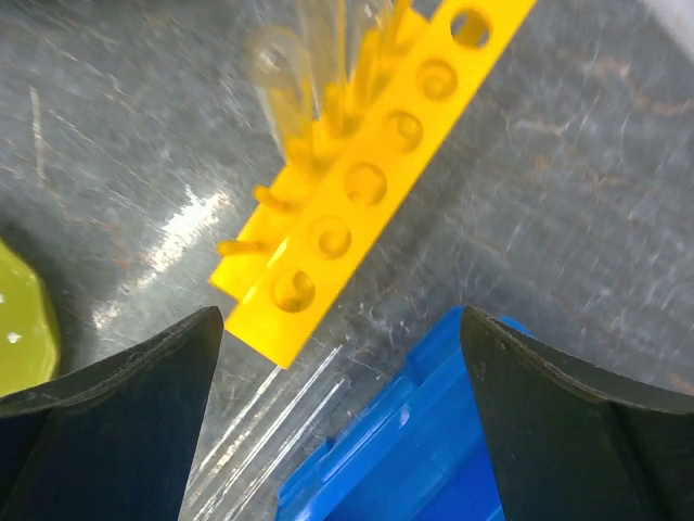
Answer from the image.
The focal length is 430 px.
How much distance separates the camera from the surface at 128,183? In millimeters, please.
297 mm

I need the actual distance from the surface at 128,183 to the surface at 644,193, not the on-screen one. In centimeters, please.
37 cm

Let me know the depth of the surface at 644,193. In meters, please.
0.31 m

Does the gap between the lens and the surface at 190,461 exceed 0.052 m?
Yes

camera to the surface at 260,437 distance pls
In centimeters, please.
30 cm

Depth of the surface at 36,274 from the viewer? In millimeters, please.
273 mm

